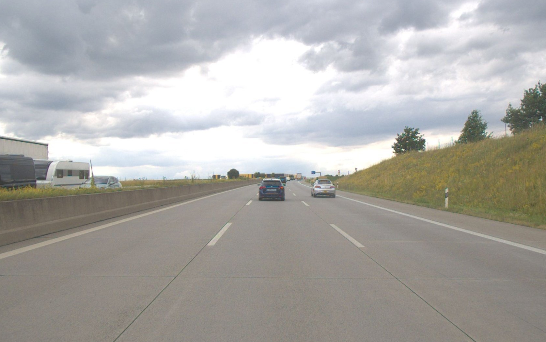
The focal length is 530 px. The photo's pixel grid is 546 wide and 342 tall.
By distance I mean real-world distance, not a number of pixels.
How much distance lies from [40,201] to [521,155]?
32.9 meters

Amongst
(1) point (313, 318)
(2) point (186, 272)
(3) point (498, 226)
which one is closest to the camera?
(1) point (313, 318)

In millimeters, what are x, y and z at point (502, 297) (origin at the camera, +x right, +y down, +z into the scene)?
(3001, 1576, 6823)

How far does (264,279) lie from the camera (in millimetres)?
8005

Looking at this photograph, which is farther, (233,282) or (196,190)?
(196,190)

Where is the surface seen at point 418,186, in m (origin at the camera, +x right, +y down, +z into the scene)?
(12.89, 1.30, 46.28)

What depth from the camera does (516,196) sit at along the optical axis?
2823 cm

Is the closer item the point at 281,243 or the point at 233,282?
the point at 233,282

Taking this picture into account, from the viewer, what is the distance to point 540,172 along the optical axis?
96.0ft

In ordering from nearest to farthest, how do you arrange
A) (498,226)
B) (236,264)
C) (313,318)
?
(313,318) < (236,264) < (498,226)

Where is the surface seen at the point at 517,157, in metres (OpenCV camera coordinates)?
(17.18, -0.90, 36.64)

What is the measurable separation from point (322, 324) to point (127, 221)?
45.4 feet

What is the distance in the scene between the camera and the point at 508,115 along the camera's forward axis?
55.9 meters

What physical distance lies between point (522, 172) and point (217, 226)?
2187cm

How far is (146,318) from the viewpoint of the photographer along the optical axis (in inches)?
227

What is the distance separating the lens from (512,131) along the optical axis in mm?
46539

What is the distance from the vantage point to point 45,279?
25.9 ft

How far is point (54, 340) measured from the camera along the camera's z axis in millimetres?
4960

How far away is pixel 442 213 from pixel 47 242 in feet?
55.8

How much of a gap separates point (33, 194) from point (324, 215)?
37.6ft

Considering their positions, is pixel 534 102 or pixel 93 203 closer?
pixel 93 203

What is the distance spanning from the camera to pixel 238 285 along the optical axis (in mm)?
7523

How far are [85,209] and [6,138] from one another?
2263 cm
